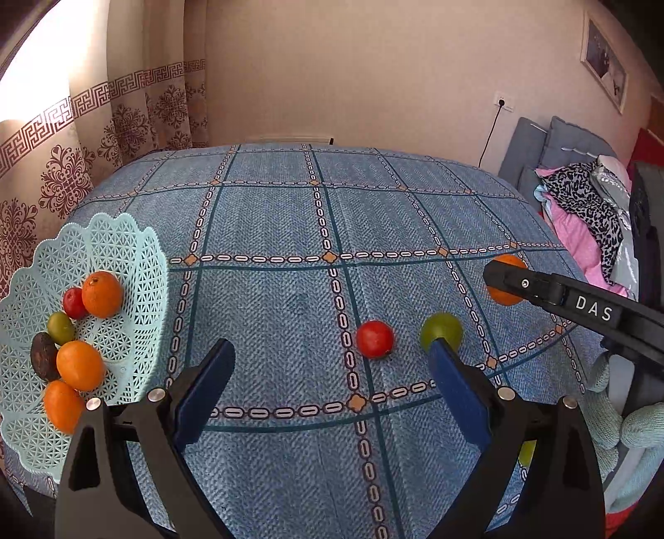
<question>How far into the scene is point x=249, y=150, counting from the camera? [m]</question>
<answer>About 0.387 meters.</answer>
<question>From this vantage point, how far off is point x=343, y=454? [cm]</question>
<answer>Around 13.0 centimeters.</answer>
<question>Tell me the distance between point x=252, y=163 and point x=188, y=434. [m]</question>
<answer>Close to 0.362 meters.</answer>
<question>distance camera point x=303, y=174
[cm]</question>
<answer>Maybe 33.4 centimeters.</answer>
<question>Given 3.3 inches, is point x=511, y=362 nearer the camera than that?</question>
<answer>no</answer>
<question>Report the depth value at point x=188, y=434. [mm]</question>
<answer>Depth: 62 millimeters.</answer>
